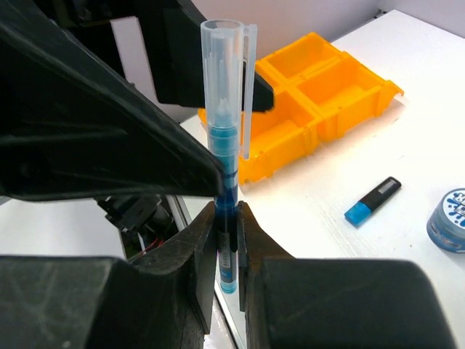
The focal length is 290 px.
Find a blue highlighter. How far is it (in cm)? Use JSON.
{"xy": [373, 201], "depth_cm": 44.9}
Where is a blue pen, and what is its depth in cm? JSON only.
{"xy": [226, 145], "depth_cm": 9.1}
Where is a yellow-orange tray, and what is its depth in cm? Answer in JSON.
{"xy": [341, 87], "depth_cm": 61.0}
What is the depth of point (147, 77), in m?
0.641
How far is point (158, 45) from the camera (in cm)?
15.8
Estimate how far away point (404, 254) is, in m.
0.406
